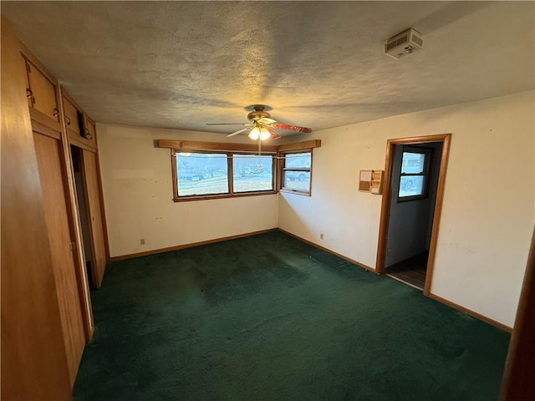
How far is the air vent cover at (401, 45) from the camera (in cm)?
123.3
